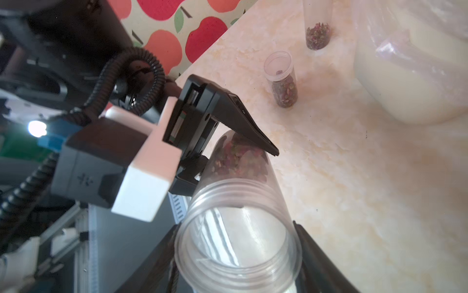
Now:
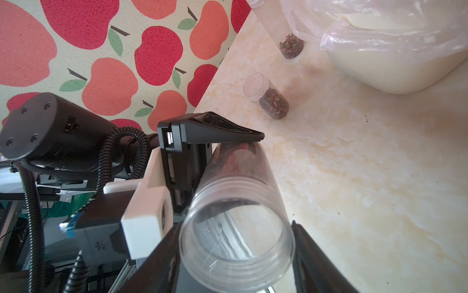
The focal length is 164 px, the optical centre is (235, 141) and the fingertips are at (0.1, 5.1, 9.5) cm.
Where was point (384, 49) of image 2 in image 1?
[434, 80]
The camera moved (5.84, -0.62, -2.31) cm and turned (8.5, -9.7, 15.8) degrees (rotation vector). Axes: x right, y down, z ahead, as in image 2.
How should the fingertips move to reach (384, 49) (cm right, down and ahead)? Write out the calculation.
Same point in image 1: (434, 80)
Lens distortion: small
Without the rotation = (434, 80) rotated by (-8.5, 9.7, -15.8) degrees = (471, 32)
Shift in x = 471 - 384 = 87 px
Pixels from centre = 471 - 235 = 236 px
Depth = (focal length × move right - pixels from centre × move ahead) / shift = (164 × 5.84 - 236 × (-2.31)) / 87 = (957.76 - (-545.16)) / 87 = 1502.92 / 87 = 17.3 cm
Right of the camera ≈ 15.8 cm
Down from the camera ≈ -9.1 cm
Offset = (right, down, depth) - fingertips = (15.8, -9.1, 17.3) - (0.1, 5.1, 9.5) = (15.7, -14.2, 7.8) cm
Is that point where the fingertips would close? no
